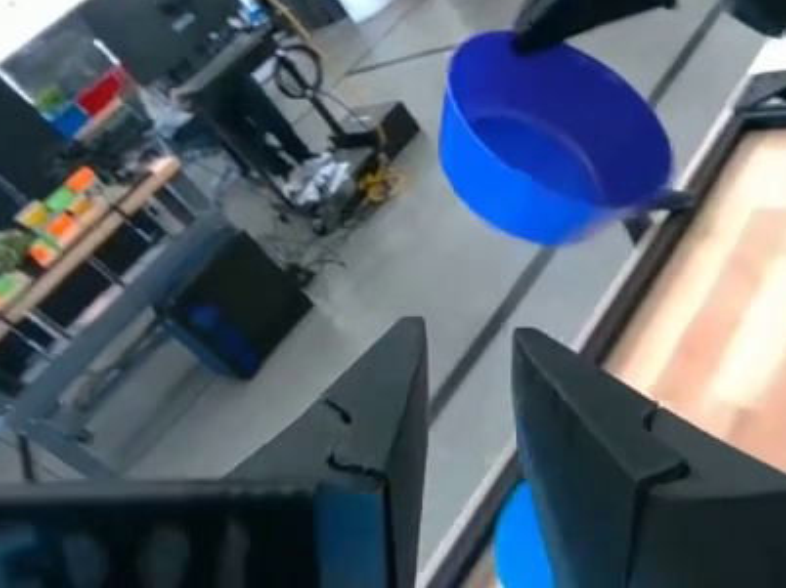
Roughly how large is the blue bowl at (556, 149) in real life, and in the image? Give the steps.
True size ≈ 12.1 cm
Edges: (443, 116), (670, 175)
Size in pixels = √((670 − 443)² + (175 − 116)²) = 235 px
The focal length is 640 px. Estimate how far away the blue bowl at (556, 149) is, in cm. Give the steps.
Depth = focal length × true size / size in pixels = 640 × 12.1 / 235 = 33.0 cm
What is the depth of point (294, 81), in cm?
337.9
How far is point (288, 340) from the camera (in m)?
2.786
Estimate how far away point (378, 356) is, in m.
0.090
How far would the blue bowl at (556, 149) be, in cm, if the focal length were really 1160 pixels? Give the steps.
Depth = focal length × true size / size in pixels = 1160 × 12.1 / 235 = 59.7 cm
